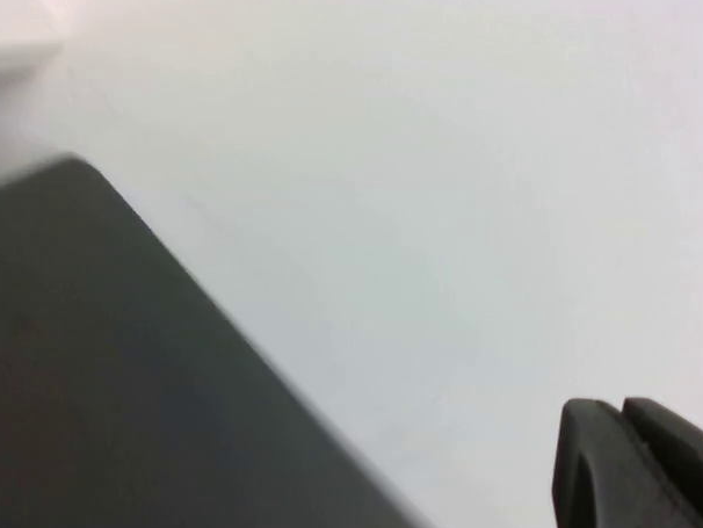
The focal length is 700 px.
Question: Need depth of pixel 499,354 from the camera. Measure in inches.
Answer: 26.0 inches.

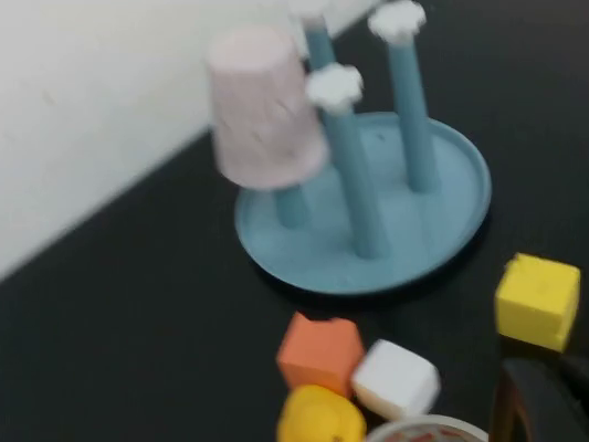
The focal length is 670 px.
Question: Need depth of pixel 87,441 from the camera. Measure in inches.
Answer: 16.3 inches.

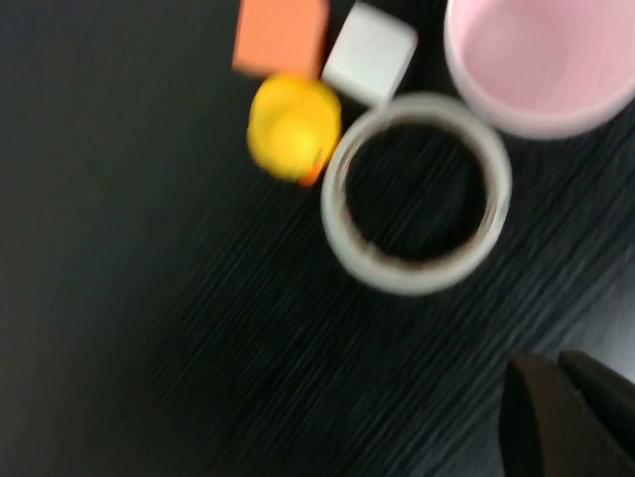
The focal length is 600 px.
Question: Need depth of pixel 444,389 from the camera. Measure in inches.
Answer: 13.1 inches.

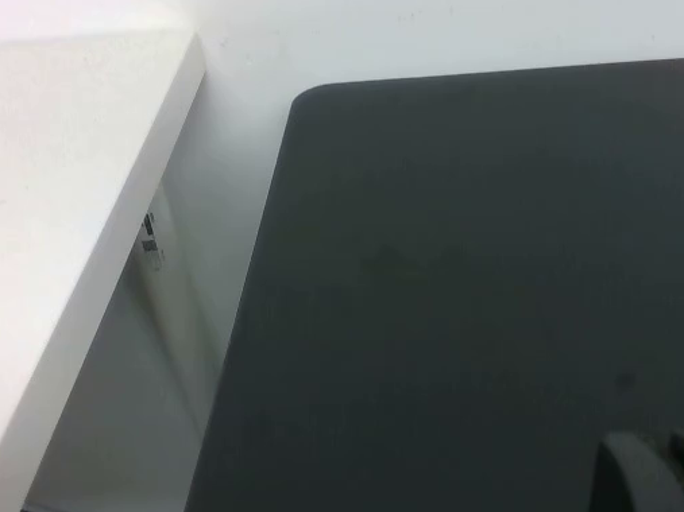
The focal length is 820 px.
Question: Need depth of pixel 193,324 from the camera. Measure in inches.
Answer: 31.7 inches.

